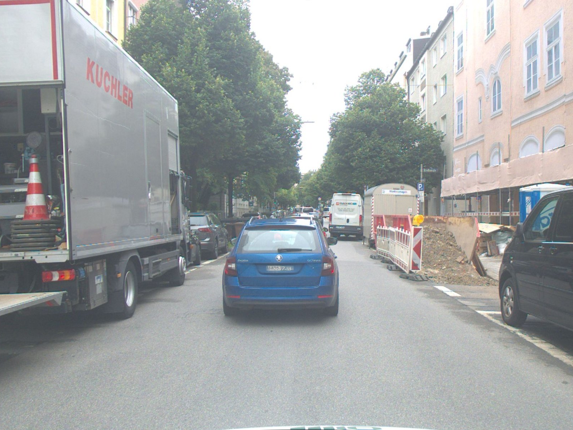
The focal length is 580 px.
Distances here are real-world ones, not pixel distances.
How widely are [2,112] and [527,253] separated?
7.95m

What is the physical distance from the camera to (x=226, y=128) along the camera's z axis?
2331 cm

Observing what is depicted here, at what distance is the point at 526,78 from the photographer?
72.1 feet

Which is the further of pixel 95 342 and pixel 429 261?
pixel 429 261

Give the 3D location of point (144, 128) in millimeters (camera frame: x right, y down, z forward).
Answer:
(-2334, -1367, 9624)

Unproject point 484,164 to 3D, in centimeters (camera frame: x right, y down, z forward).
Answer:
(946, -229, 2732)

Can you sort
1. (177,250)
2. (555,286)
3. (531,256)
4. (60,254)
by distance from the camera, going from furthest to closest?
(177,250), (531,256), (555,286), (60,254)

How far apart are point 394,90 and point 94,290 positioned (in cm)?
3670

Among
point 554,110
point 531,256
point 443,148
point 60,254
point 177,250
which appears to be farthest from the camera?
point 443,148

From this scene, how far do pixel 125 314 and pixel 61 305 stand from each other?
8.08ft

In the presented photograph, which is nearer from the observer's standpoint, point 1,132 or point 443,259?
point 1,132

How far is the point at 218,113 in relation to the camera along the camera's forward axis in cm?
2290

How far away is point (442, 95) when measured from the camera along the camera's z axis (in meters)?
42.4

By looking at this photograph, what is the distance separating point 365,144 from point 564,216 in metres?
32.1

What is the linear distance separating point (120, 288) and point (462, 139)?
1041 inches

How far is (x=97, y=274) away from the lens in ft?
25.2

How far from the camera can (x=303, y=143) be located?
128 ft

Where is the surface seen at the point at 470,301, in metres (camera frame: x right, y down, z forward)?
(3.39, 1.52, 10.60)

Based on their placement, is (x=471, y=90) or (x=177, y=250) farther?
(x=471, y=90)

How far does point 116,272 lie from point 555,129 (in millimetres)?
16376

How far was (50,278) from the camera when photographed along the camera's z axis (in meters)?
6.51

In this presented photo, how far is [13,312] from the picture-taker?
18.7 feet

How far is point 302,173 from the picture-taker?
254 ft
